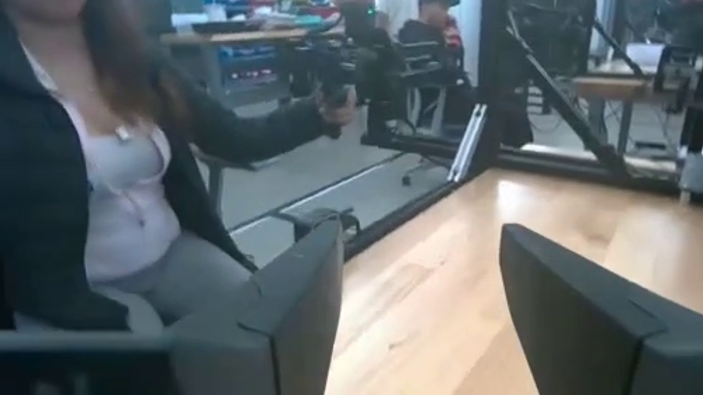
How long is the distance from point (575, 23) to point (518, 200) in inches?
68.37

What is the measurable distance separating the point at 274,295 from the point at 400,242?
48.4 cm

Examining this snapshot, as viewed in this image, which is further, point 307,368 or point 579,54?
point 579,54

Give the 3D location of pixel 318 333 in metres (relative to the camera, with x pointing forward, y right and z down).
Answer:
(0.090, -0.006, 0.027)

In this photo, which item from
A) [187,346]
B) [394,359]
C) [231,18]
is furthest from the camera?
[231,18]

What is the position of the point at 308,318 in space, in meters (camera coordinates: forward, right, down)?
(0.081, -0.007, 0.021)

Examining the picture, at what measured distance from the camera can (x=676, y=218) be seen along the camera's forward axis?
0.57 m

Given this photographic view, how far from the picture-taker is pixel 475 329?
0.39 m

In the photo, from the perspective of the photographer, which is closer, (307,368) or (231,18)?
(307,368)

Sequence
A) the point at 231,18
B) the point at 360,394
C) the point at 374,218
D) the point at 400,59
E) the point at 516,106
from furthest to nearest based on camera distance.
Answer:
the point at 231,18, the point at 400,59, the point at 516,106, the point at 374,218, the point at 360,394

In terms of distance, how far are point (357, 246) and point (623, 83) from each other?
166.5 cm

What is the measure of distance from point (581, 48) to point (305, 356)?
2.29 m

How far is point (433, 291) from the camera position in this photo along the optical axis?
44.7cm

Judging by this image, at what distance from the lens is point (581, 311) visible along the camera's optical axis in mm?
69

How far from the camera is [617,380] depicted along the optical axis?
2.40 inches

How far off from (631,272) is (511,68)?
1.356 feet

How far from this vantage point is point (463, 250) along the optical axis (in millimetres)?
521

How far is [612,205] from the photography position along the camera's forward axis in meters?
0.62

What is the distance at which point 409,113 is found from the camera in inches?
37.01

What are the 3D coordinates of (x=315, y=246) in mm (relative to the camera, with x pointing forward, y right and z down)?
(92, -7, 10)

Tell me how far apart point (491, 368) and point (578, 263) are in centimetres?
29.6

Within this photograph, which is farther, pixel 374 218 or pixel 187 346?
pixel 374 218

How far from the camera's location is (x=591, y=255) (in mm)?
494
